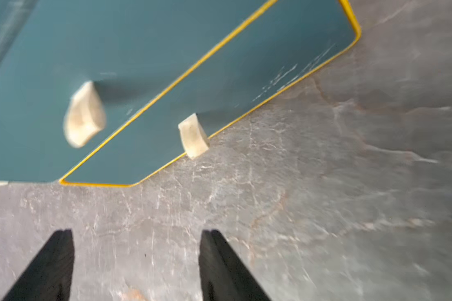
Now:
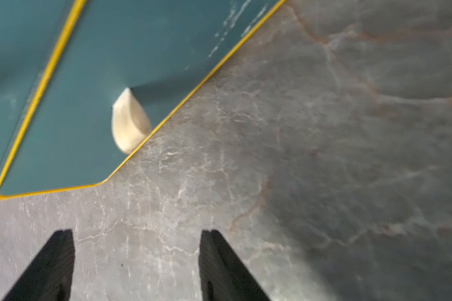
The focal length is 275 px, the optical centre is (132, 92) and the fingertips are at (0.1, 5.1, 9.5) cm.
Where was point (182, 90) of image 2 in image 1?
[225, 120]
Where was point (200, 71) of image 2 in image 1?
[243, 109]
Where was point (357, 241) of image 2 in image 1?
[345, 234]
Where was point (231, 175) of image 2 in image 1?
[256, 187]
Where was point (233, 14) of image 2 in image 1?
[278, 77]
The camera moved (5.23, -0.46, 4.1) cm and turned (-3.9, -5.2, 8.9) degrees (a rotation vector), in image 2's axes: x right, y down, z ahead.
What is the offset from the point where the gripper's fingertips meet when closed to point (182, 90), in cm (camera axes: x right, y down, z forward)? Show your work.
Match in image 1: (225, 120)
Lens distortion: small
Without the rotation = (225, 120) rotated by (3.9, 5.2, -8.9) degrees = (255, 85)
Disparity in x = 255 - 182 = 73 px
Pixels from centre = 255 - 132 = 123 px
Depth = (focal length * move right - pixels from centre * move ahead) / disparity = (275 * 5.23 - 123 * 4.1) / 73 = (1438.25 - 504.3) / 73 = 933.95 / 73 = 12.8 cm
Right of the camera = (x - centre x) * depth / focal length = (182 - 132) * 12.8 / 275 = 2.3 cm
Down from the camera = (y - centre y) * depth / focal length = (90 - 92) * 12.8 / 275 = -0.1 cm
From the fingertips = (right, down, depth) - fingertips = (2.3, -0.1, 12.8) - (0.1, 5.1, 9.5) = (2.2, -5.2, 3.3) cm
Would closing now pinch that exact spot? no
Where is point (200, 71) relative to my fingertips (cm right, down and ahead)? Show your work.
Match in image 1: (243, 109)
Lens distortion: small
Without the rotation = (243, 109) rotated by (3.9, 5.2, -8.9) degrees = (273, 71)
Disparity in x = 273 - 200 = 73 px
Pixels from centre = 273 - 132 = 141 px
Depth = (focal length * move right - pixels from centre * move ahead) / disparity = (275 * 5.23 - 141 * 4.1) / 73 = (1438.25 - 578.1) / 73 = 860.15 / 73 = 11.8 cm
Right of the camera = (x - centre x) * depth / focal length = (200 - 132) * 11.8 / 275 = 2.9 cm
Down from the camera = (y - centre y) * depth / focal length = (71 - 92) * 11.8 / 275 = -0.9 cm
From the fingertips = (right, down, depth) - fingertips = (2.9, -0.9, 11.8) - (0.1, 5.1, 9.5) = (2.8, -6.0, 2.3) cm
Would closing now pinch that exact spot? no
